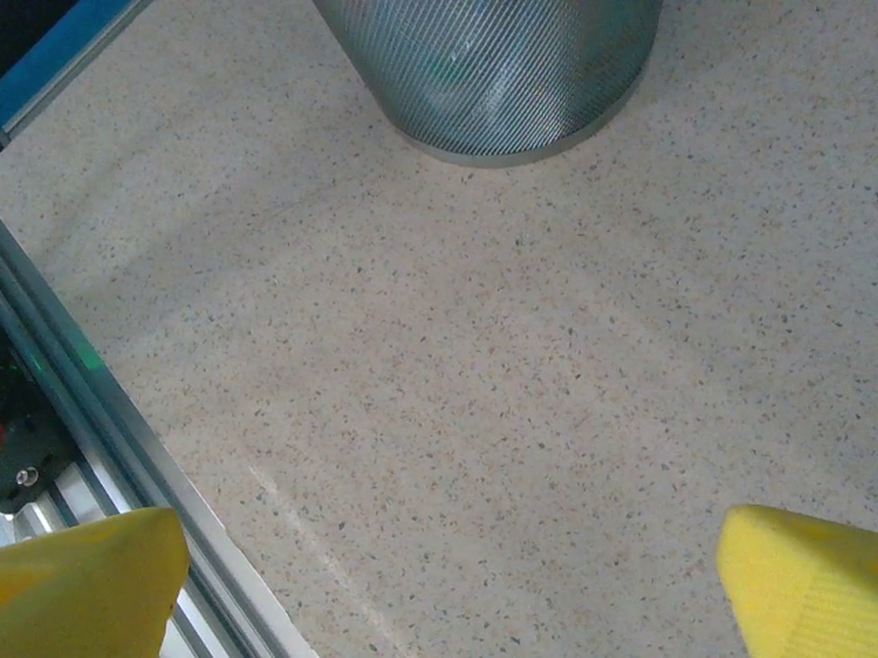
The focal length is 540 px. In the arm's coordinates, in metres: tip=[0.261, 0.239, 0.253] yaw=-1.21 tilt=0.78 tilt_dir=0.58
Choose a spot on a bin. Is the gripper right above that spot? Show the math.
Bin: at (491, 82)
Where the gripper would land: (533, 511)
Offset right in the image ≈ -0.005 m
Offset up in the image ≈ 0.231 m
Image right, in the arm's axes = (cos(yaw), sin(yaw)) = (cos(-1.21), sin(-1.21)) = (0.353, -0.936)
Image up, in the arm's axes = (-sin(yaw), cos(yaw)) = (0.936, 0.353)
Move = offset right · image right + offset up · image up = -0.005 · (0.353, -0.936) + 0.231 · (0.936, 0.353) = (0.214, 0.086) m
Target = tip + move = (0.261, 0.239) + (0.214, 0.086) = (0.475, 0.325) m
Length of the move = √(0.214² + 0.086²) = 0.231 m
Lined up (within 0.02 m)? 0.231 ≥ 0.02, so no
